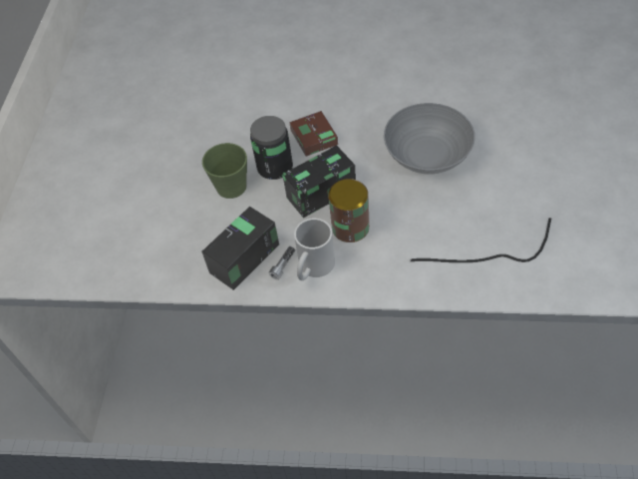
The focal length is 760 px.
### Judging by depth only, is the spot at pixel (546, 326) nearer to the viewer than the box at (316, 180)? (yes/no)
no

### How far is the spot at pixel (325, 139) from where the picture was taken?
about 1.59 m

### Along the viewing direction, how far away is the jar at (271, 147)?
about 1.48 m

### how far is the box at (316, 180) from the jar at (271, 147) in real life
about 0.11 m

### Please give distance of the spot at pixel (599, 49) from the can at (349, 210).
about 0.79 m

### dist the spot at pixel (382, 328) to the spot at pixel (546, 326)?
about 0.47 m

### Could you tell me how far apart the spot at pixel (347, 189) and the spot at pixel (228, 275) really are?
about 0.27 m

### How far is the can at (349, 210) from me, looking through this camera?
about 1.37 m

